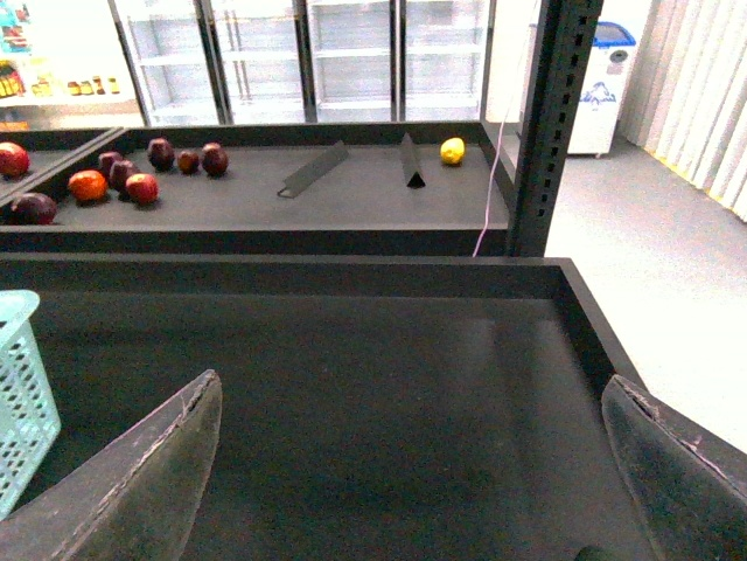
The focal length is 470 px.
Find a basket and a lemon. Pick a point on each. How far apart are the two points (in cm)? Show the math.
Basket: at (22, 386), depth: about 49.4 cm
Lemon: at (451, 152), depth: about 132.7 cm
Offset across the image: about 77.2 cm
Depth offset = 132.7 - 49.4 = 83.3 cm
Distance = sqrt(offset across the image^2 + depth offset^2) = sqrt(77.2^2 + 83.3^2) = 113.6 cm
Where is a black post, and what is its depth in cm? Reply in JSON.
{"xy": [549, 127], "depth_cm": 67.3}
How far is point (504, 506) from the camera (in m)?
0.494
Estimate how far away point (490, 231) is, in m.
0.865
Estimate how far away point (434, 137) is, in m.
1.499
